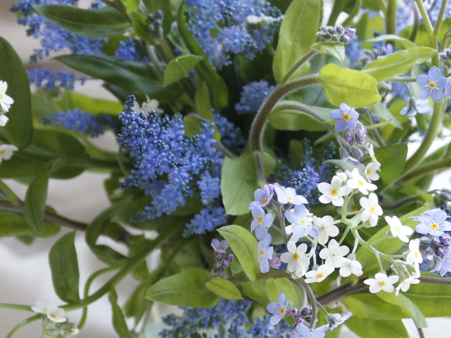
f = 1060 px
Report the depth value at the blue flower cluster near (168, 160). 282 mm
How far does the camera sit from pixel (18, 102)? 305 mm
What's the straight distance from the blue flower cluster near (168, 160) over to the green leaf near (15, 90)? 54 mm
Given the green leaf near (15, 90) and pixel (14, 277), return the one farther from the camera. pixel (14, 277)
Does the camera see pixel (361, 89) at a greater distance than pixel (58, 142)? Write 1 for yes and 0 for no. 0
I'd like to know the distance between pixel (58, 142) and pixel (18, 102). 22 mm
Please determine how far apart pixel (14, 277) and pixel (361, 89) are. 248 mm
